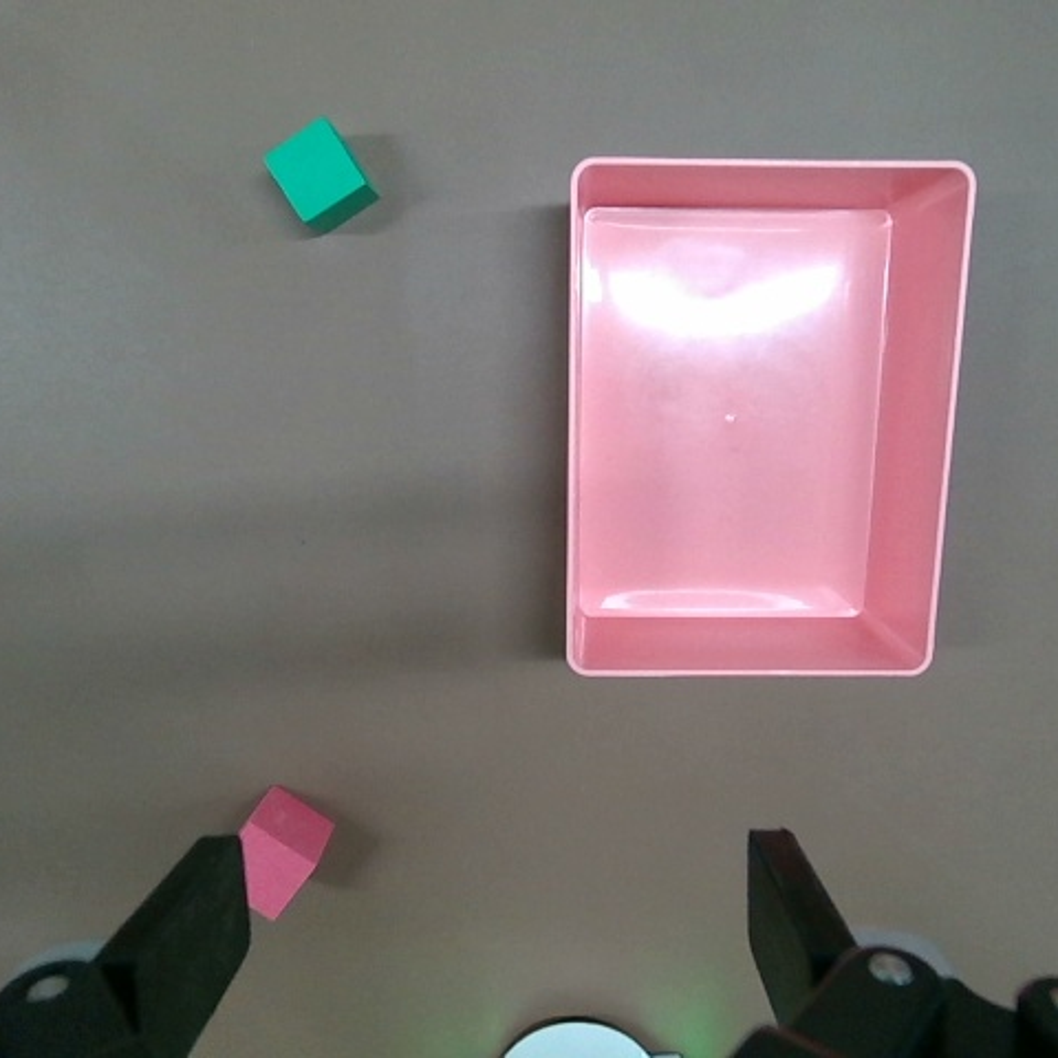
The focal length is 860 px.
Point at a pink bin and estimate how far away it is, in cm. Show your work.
Pixel: (944, 422)
Opposite edges: (767, 675), (772, 161)
Apparent span = √((772 - 767)² + (675 - 161)²) = 514 px
Actual span ≈ 32.3 cm
Depth = focal length × actual span / apparent span = 860 × 32.3 / 514 = 54.0 cm
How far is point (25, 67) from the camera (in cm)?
57.5
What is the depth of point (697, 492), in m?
0.636
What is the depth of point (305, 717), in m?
0.672
